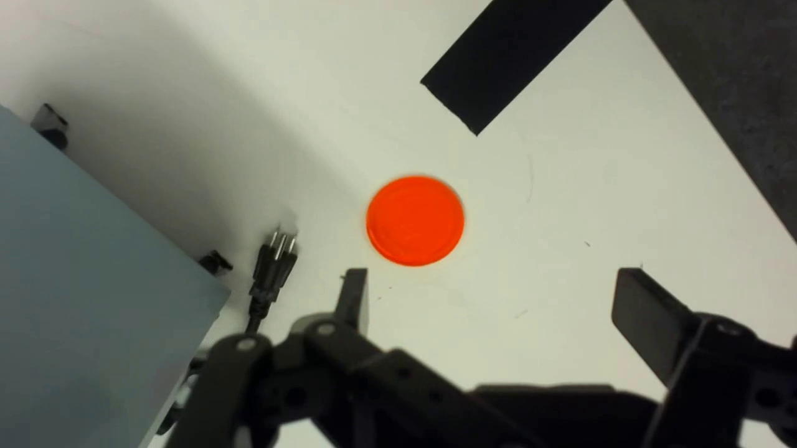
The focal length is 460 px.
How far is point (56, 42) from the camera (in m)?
0.263
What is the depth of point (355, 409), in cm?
9.7
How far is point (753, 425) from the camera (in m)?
0.404
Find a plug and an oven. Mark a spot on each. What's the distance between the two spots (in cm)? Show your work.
Plug: pixel (269, 277), depth ≈ 31.1 cm
Oven: pixel (93, 280), depth ≈ 20.8 cm
Gap across the image ≈ 5.2 cm
Depth gap = 31.1 - 20.8 = 10.3 cm
Total distance = √(gap across the image² + depth gap²) = √(5.2² + 10.3²) = 11.5 cm
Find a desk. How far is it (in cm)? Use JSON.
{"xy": [548, 211], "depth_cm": 31.2}
